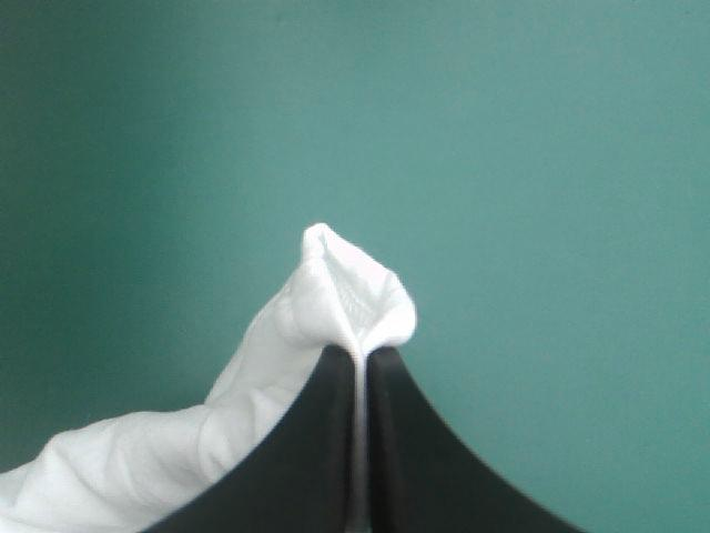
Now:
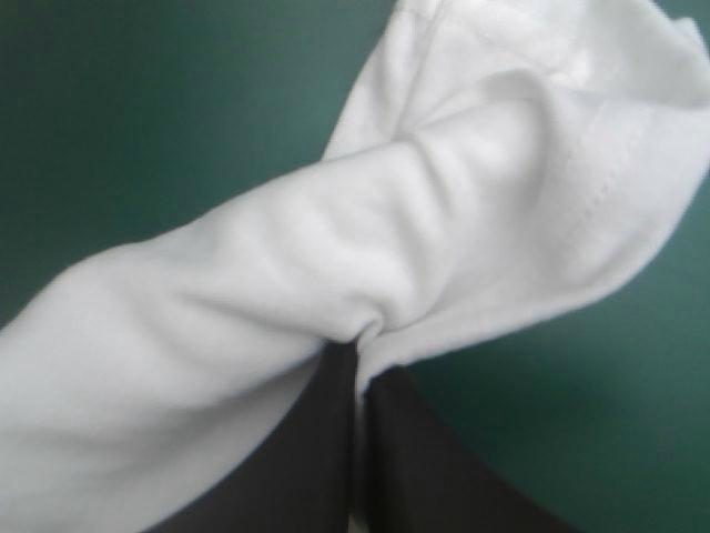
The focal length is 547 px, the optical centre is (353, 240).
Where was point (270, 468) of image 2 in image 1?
on the gripper
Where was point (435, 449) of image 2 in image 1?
on the gripper
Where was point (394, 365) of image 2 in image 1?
on the gripper
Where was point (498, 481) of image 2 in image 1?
on the gripper
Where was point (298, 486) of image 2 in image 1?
on the gripper
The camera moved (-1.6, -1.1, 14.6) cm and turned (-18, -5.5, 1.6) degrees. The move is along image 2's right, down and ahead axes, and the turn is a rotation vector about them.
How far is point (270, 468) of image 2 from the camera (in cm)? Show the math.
Match in image 1: it moves with the camera, so can't triangulate
Depth by eye: about 7.3 cm
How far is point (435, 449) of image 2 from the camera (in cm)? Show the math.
Match in image 1: it moves with the camera, so can't triangulate
Depth by eye: about 7.9 cm
